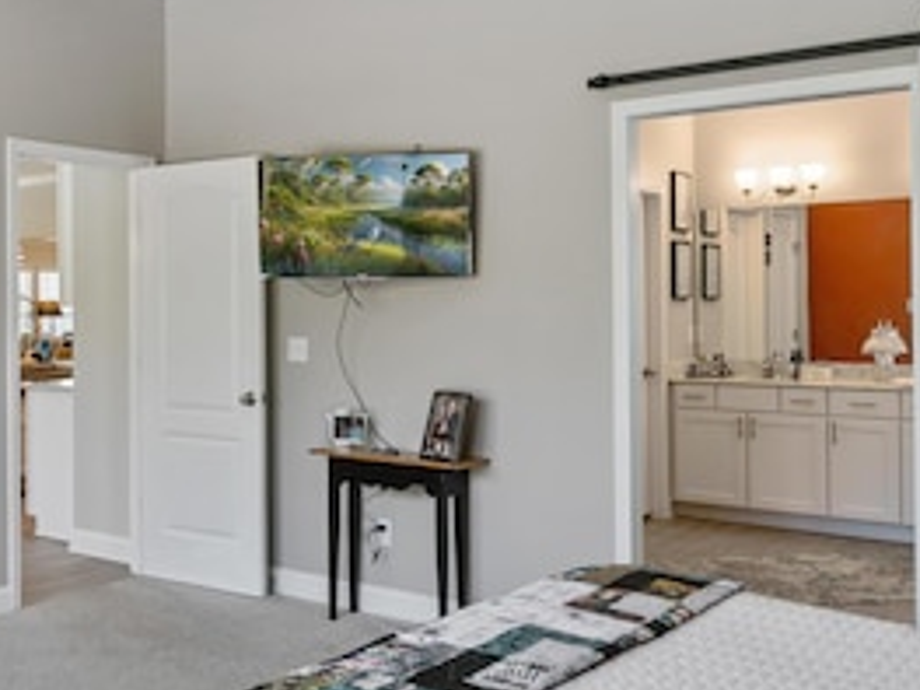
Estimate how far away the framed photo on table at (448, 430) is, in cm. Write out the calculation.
Edge pixels: (456, 389), (442, 462)
Real span ≈ 29.7 cm
Span in the image = sqrt((456 - 442)^2 + (462 - 389)^2) = 74 px
Focal length ≈ 1130 px
Depth = focal length * real span / span in the image = 1130 * 29.7 / 74 = 453.5 cm
